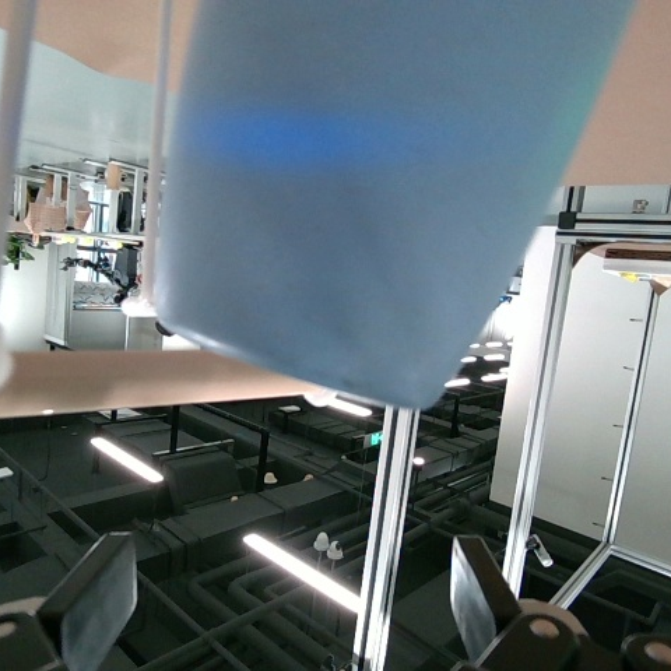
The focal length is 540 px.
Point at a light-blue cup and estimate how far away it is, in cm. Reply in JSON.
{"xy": [383, 183], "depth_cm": 9.5}
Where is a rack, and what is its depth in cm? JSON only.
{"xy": [3, 168], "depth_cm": 9.6}
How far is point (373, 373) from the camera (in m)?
0.108
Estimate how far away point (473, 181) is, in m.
0.097
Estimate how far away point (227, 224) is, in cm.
10.1
